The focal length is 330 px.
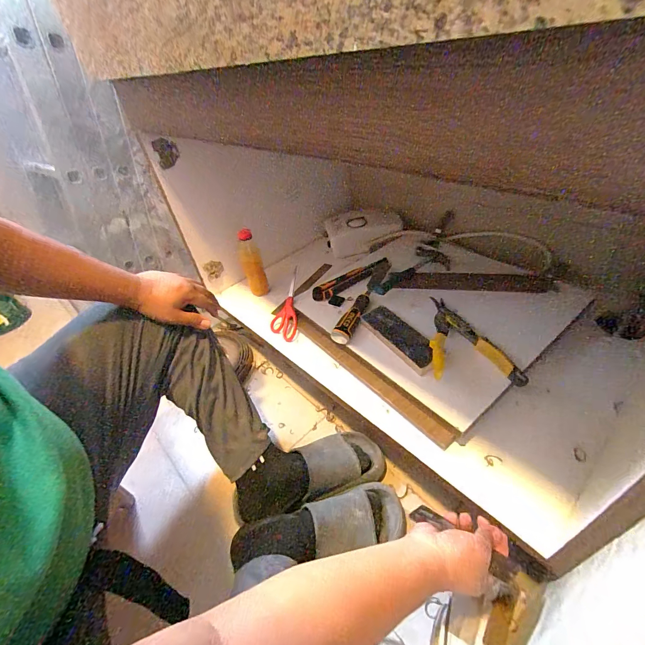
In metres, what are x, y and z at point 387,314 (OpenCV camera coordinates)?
(0.133, -0.017, 0.672)

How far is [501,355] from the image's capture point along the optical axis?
0.559m

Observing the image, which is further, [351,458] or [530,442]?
[351,458]

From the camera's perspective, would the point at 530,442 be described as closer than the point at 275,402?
Yes

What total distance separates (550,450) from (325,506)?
1.144ft

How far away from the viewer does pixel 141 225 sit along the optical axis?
1049 mm

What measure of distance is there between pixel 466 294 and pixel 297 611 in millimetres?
616

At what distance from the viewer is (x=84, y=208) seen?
3.343ft

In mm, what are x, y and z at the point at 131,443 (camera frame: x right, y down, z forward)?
(-282, 179, 487)

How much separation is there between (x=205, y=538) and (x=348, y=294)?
60.3cm

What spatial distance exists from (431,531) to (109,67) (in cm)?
80.8

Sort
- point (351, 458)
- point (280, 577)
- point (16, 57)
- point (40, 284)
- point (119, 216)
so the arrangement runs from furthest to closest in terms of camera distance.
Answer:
1. point (119, 216)
2. point (16, 57)
3. point (351, 458)
4. point (40, 284)
5. point (280, 577)

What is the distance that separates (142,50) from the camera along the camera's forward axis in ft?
1.339

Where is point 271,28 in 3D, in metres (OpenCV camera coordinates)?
(-0.038, -0.218, 0.243)

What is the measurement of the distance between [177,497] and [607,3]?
0.874 meters

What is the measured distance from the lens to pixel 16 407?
11.04 inches

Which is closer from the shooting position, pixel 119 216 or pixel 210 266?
pixel 210 266

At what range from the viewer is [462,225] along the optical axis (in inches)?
33.82

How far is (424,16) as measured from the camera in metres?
0.167

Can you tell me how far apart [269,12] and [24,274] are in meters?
0.450

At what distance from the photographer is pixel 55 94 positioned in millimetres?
824

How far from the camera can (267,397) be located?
31.78 inches

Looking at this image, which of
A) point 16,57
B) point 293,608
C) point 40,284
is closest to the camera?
point 293,608
